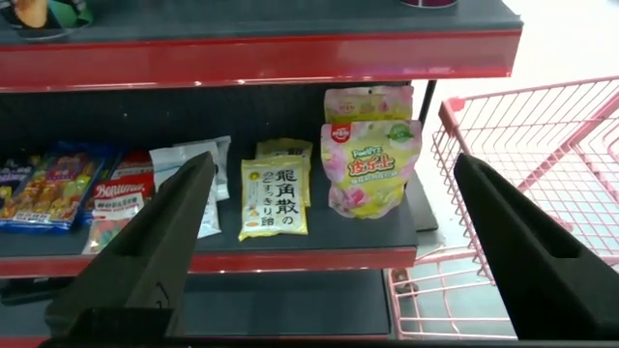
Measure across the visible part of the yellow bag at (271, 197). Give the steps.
Actual size ~ 11.7 cm
Endpoints: (243, 199), (302, 195)
Size in the image = sqrt((302 - 243)**2 + (199 - 195)**2) = 59 px
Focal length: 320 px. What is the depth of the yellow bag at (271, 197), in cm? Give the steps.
Distance from the camera = focal length * actual size / size in the image = 320 * 11.7 / 59 = 63.5 cm
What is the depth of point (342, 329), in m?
0.863
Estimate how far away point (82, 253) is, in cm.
60.6
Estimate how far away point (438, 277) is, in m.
0.959
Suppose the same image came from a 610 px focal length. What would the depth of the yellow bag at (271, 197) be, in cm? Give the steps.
Distance from the camera = focal length * actual size / size in the image = 610 * 11.7 / 59 = 121.0 cm
